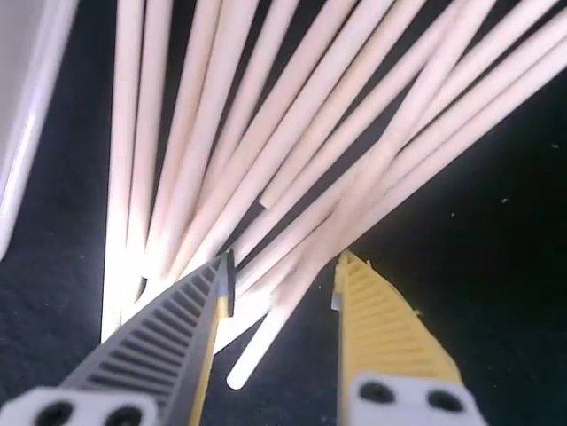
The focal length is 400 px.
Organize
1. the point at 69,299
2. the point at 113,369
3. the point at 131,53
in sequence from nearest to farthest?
the point at 113,369 < the point at 131,53 < the point at 69,299

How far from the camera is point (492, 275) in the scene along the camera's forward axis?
0.120m

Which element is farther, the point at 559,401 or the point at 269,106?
the point at 559,401

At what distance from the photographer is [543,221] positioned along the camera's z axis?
11.3cm

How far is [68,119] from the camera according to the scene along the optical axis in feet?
0.366

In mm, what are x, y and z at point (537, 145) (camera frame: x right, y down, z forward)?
(70, -17, 107)

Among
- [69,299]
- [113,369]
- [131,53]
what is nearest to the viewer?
[113,369]

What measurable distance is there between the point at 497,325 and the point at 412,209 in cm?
4.8

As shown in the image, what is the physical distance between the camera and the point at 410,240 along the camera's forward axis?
118mm

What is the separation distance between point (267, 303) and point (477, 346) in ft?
0.222

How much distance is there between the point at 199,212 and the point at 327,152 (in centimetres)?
4.1

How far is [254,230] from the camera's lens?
0.396 ft

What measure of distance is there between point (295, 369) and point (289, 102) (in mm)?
87

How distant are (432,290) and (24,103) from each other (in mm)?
128

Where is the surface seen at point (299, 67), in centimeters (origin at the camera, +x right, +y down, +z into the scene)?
(0.7, -3.6, 10.4)

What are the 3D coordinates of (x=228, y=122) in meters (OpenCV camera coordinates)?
(-0.013, -0.024, 0.111)

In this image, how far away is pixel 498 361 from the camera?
0.130m

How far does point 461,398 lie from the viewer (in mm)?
73

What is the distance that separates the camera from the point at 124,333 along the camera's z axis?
0.093 meters

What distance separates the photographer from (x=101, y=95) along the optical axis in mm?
109

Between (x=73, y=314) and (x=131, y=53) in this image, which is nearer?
(x=131, y=53)

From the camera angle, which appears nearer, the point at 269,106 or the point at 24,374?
the point at 269,106

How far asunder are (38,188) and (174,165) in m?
0.040
